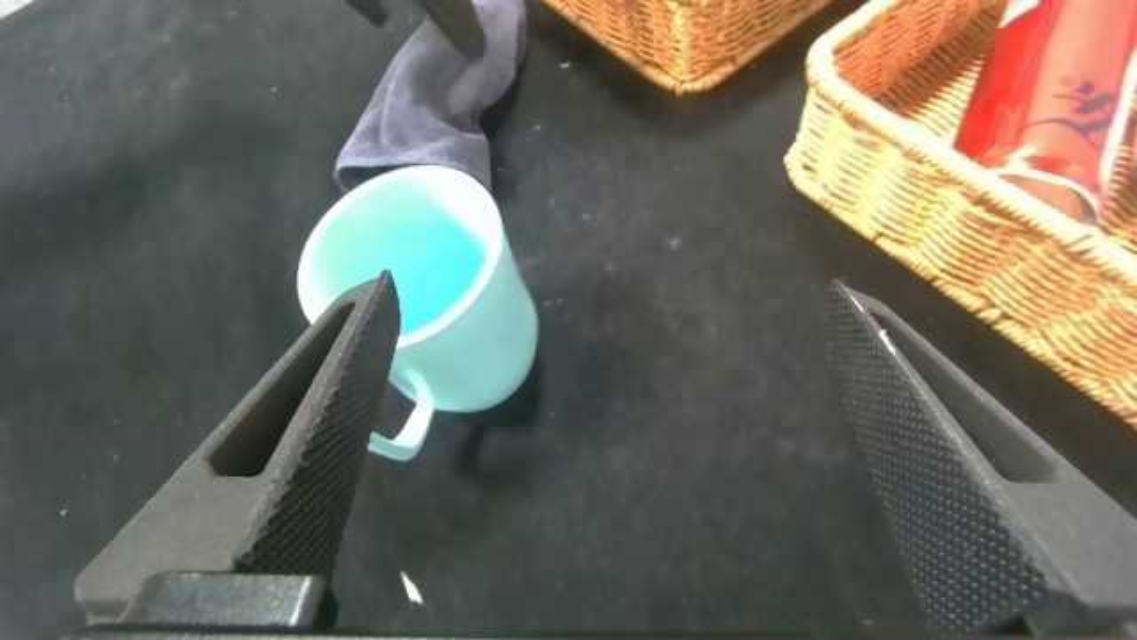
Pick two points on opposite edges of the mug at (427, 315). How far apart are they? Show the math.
Real span ≈ 10.9 cm
Endpoints: (362, 183), (475, 411)
Span in pixels = √((475 − 362)² + (411 − 183)²) = 254 px
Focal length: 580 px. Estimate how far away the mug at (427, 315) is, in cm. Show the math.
Depth = focal length × real span ÷ span in pixels = 580 × 10.9 ÷ 254 = 24.9 cm
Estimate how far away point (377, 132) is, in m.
0.325
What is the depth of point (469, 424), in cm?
28.0
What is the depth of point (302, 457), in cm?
8.0
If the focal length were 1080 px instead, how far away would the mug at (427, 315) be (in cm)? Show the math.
Depth = focal length × real span ÷ span in pixels = 1080 × 10.9 ÷ 254 = 46.3 cm
